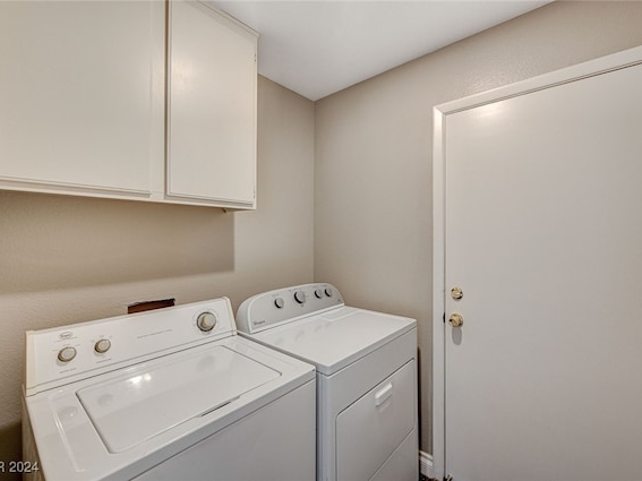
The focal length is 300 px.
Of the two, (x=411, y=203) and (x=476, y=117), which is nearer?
(x=476, y=117)

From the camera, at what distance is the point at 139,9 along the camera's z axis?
3.84ft

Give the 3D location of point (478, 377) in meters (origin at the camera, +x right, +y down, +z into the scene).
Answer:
(0.82, 0.71, 1.50)

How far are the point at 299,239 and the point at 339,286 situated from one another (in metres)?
0.45

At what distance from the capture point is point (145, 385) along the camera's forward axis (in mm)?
1045

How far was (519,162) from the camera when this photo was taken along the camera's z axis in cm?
136

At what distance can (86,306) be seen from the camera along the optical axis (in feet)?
4.38

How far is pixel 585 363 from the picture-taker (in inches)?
47.6

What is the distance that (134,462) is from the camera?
0.69 metres

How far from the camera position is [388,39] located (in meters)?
1.56

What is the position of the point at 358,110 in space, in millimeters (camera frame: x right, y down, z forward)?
(259, -879, 2020)

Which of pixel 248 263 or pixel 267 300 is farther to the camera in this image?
pixel 248 263

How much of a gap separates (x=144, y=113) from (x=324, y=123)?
4.34 feet

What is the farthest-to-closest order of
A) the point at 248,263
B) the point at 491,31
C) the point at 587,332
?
1. the point at 248,263
2. the point at 491,31
3. the point at 587,332

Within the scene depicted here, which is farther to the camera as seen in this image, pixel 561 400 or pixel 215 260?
pixel 215 260

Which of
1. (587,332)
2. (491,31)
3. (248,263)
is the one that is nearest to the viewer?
(587,332)

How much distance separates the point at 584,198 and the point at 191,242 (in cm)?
187

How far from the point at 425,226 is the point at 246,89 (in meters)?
1.19

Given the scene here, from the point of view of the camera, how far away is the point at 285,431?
3.27 feet

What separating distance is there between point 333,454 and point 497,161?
1.47 m

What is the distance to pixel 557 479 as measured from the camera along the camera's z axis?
1.28 meters

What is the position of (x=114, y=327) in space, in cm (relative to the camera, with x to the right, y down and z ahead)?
(-78, 33, 119)

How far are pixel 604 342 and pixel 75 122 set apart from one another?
6.99ft
